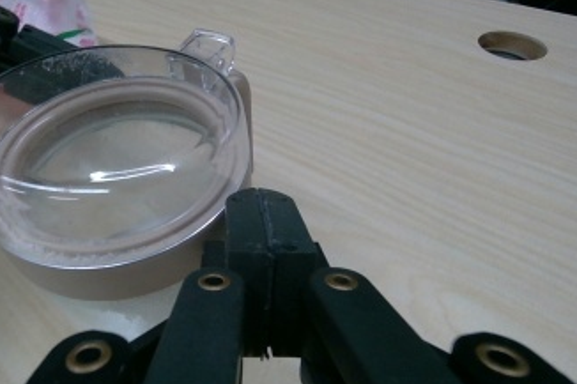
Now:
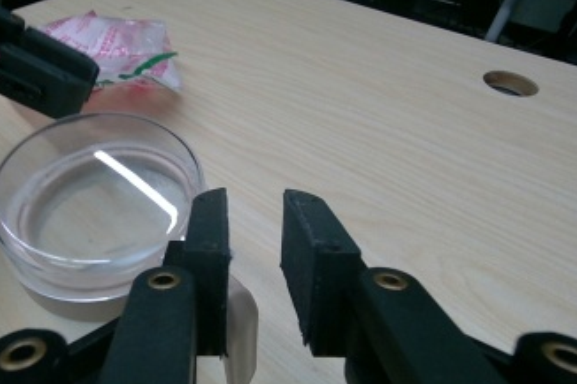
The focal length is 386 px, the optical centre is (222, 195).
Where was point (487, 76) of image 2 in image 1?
[484, 39]
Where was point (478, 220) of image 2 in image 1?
[465, 224]
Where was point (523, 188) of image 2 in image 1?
[524, 178]
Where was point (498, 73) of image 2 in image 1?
[497, 34]
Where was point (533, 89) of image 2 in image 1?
[541, 51]
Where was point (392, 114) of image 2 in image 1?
[363, 91]
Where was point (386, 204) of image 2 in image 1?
[346, 207]
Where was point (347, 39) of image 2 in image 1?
[317, 5]
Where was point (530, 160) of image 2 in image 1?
[534, 140]
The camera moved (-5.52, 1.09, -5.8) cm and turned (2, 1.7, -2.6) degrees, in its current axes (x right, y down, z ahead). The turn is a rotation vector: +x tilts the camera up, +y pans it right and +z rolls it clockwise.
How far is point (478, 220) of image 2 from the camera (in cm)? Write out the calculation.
Match in image 1: (465, 224)
Lens distortion: small
With the camera's turn undone = (465, 224) rotated by (-2, -1.7, 2.6) degrees = (448, 248)
Disparity in x = 448 - 478 = -30 px
Pixels from centre = 448 - 222 = 226 px
Depth = (focal length * move right - pixels from centre * move ahead) / disparity = (386 * (-5.52) - 226 * (-5.8)) / (-30) = (-2130.72 - (-1310.8)) / (-30) = -819.92 / (-30) = 27.3 cm
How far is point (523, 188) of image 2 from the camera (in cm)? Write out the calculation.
Match in image 1: (524, 178)
Lens distortion: small
With the camera's turn undone = (524, 178) rotated by (-2, -1.7, 2.6) degrees = (506, 205)
Disparity in x = 506 - 523 = -17 px
Pixels from centre = 506 - 222 = 284 px
Depth = (focal length * move right - pixels from centre * move ahead) / disparity = (386 * (-5.52) - 284 * (-5.8)) / (-17) = (-2130.72 - (-1647.2)) / (-17) = -483.52 / (-17) = 28.4 cm
